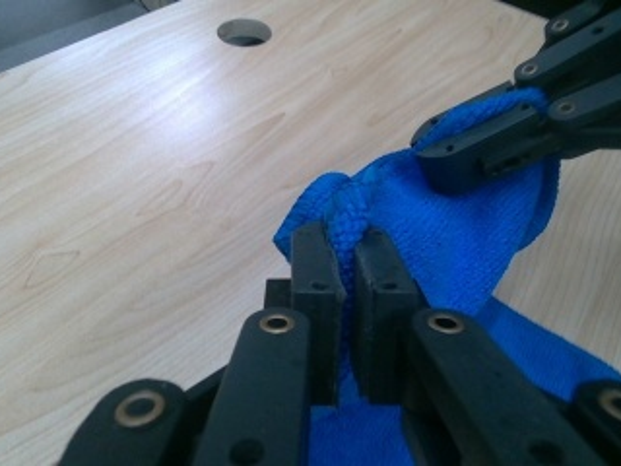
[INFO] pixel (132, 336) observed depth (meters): 0.202
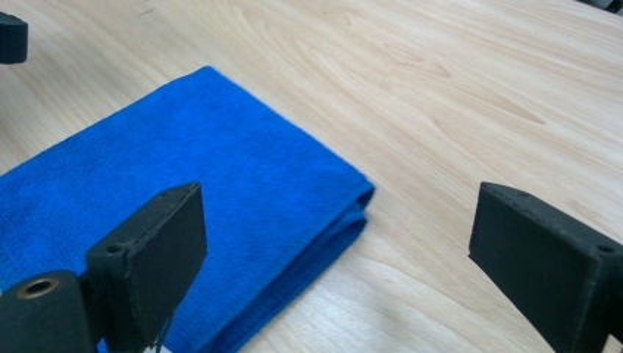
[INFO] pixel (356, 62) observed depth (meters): 0.252
